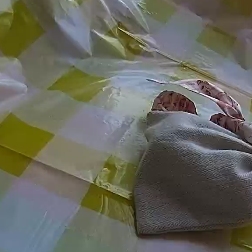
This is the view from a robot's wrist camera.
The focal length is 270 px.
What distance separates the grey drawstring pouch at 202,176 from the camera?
I'd estimate 6.8 inches.

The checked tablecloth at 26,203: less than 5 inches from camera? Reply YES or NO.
NO

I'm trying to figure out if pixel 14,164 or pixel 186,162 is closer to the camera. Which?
Pixel 186,162 is closest.

